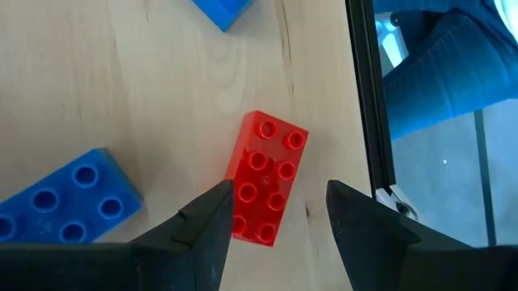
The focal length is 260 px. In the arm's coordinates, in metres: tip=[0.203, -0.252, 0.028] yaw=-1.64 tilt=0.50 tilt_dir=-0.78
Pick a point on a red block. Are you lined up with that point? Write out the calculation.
Red block: at (267, 178)
Spot straight below the gripper: (266, 187)
Error right in the picture ≈ 0.001 m
Error up in the picture ≈ 0.004 m
Picture right, in the arm's axes = (cos(yaw), sin(yaw)) = (cos(-1.64), sin(-1.64)) = (-0.069, -0.998)
Picture up, in the arm's axes = (-sin(yaw), cos(yaw)) = (0.998, -0.069)
Move = error right × picture right + error up × picture up = 0.001 × (-0.069, -0.998) + 0.004 × (0.998, -0.069) = (0.004, -0.001) m
Target = tip + move = (0.203, -0.252) + (0.004, -0.001) = (0.207, -0.253) m
Length of the move = √(0.004² + (-0.001)²) = 0.004 m
Lined up (within 0.02 m)? 0.004 < 0.02, so yes
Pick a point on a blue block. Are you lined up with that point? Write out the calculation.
Blue block: at (61, 201)
Spot straight below the gripper: (266, 187)
Error right in the picture ≈ -0.084 m
Error up in the picture ≈ -0.002 m
Picture right, in the arm's axes = (cos(yaw), sin(yaw)) = (cos(-1.64), sin(-1.64)) = (-0.069, -0.998)
Picture up, in the arm's axes = (-sin(yaw), cos(yaw)) = (0.998, -0.069)
Move = error right × picture right + error up × picture up = -0.084 × (-0.069, -0.998) + (-0.002) × (0.998, -0.069) = (0.004, 0.084) m
Target = tip + move = (0.203, -0.252) + (0.004, 0.084) = (0.207, -0.168) m
Length of the move = √(0.004² + 0.084²) = 0.084 m
Lined up (within 0.02 m)? 0.084 ≥ 0.02, so no
